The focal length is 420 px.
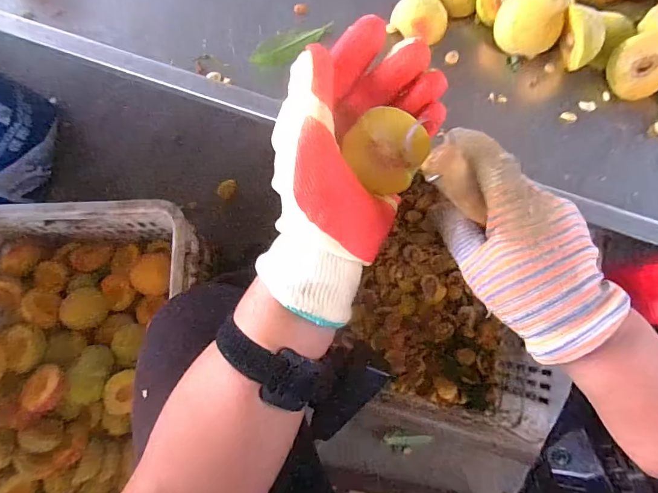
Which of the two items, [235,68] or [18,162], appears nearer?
[235,68]

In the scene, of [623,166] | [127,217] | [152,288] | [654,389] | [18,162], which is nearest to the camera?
[654,389]

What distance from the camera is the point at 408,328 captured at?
2.376ft

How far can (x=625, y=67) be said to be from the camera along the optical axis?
16.64 inches

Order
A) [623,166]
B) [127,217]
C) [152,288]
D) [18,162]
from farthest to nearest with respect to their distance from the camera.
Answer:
[18,162]
[152,288]
[127,217]
[623,166]

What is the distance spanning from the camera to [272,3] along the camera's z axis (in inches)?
18.57

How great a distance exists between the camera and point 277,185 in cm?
28.0

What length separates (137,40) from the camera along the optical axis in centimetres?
45.1

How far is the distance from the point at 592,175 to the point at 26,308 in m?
0.764

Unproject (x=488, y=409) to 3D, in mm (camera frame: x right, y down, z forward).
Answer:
(251, 254, 686)

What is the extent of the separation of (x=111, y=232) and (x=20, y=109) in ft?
1.086

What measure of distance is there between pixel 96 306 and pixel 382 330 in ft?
1.545

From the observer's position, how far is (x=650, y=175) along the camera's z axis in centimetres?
43.0

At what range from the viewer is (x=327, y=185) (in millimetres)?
260

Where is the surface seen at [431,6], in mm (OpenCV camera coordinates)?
(110, -261, 438)

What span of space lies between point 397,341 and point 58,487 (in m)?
0.552

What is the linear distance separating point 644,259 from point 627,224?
0.234m

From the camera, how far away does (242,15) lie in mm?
471

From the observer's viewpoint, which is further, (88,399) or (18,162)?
(18,162)

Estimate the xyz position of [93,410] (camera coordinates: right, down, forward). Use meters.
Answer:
(-0.353, 0.243, 0.626)

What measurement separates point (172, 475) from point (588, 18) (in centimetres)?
52.1

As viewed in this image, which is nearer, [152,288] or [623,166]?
[623,166]

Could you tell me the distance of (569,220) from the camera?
0.878ft
